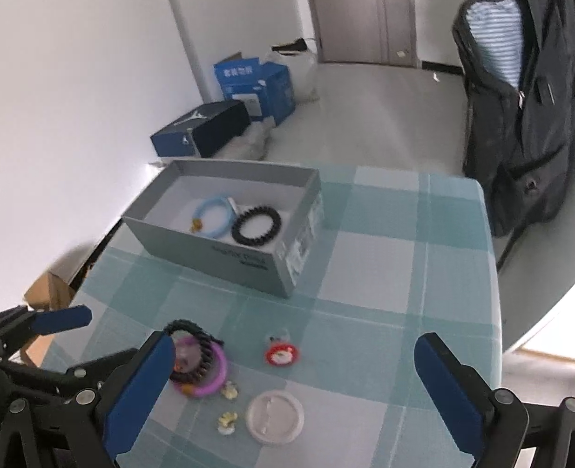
depth check: the spot at x=240, y=53 vs the spot at x=371, y=437, which is farther
The spot at x=240, y=53 is the more distant one.
Depth of the spot at x=192, y=141 minus depth of the spot at x=482, y=288?
Estimated 74.7 cm.
How far away does the spot at x=326, y=442 sit from the point where this was shot?
Approximately 15.2 cm.
what is distance of the spot at x=448, y=119 to the camera
Its depth is about 122.6 cm.
Estimate, in the real 3D scene, the distance from the spot at x=371, y=437 to the spot at x=448, y=119.
Straight line: 151.1 cm.
